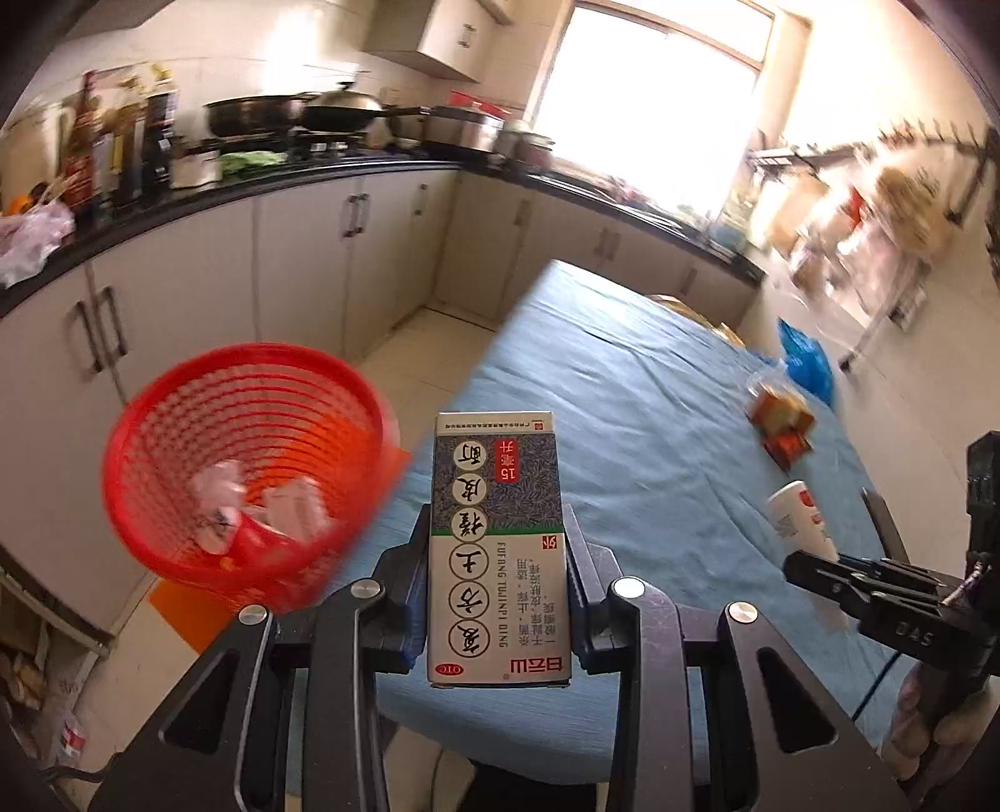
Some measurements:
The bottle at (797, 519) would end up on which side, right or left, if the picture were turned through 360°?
right
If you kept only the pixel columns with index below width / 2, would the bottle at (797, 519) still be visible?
no
